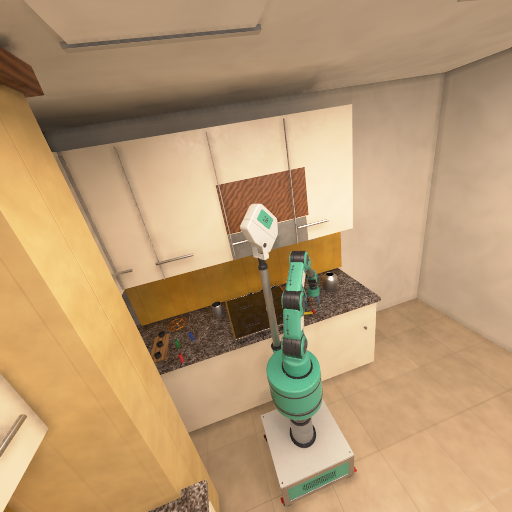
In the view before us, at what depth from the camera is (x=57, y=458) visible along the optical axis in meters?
0.81

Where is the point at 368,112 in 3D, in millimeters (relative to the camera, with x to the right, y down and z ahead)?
(1090, -1390, 2220)

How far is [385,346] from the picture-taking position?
2.68m

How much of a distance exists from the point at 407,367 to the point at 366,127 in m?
2.49

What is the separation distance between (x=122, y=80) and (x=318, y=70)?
115.7 cm

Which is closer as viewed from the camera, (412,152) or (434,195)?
(412,152)

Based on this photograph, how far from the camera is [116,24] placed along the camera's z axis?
0.65 meters

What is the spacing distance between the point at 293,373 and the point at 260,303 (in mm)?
964

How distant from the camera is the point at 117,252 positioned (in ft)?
4.89

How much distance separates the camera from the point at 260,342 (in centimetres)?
197.3

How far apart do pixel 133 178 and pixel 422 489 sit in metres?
2.81

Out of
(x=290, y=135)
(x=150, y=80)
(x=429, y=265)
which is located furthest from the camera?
(x=429, y=265)

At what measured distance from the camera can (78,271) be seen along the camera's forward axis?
2.479 ft

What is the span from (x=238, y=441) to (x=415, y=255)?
2988mm

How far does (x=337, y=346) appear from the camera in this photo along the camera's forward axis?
223.9 centimetres

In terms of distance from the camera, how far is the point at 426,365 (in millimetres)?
2387

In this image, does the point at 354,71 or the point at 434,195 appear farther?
the point at 434,195

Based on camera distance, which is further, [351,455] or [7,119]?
[351,455]

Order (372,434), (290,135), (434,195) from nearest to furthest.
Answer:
(290,135) → (372,434) → (434,195)

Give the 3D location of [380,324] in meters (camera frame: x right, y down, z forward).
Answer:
(1.631, 0.897, 3.002)

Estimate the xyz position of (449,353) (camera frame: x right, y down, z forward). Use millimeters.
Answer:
(2080, 1048, 2464)

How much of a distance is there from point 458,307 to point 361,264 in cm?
124.6

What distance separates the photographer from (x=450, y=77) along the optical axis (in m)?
2.24
